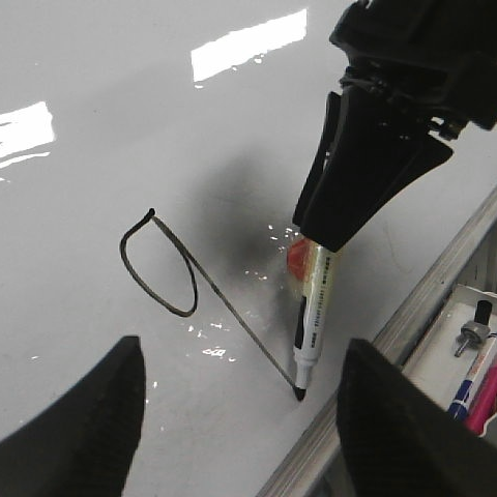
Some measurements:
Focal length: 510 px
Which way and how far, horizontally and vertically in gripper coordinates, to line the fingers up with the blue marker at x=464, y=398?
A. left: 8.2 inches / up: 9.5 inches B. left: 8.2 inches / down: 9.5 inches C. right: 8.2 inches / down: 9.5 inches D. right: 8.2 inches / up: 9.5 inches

C.

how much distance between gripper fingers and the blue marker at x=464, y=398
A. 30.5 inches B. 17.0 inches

B.

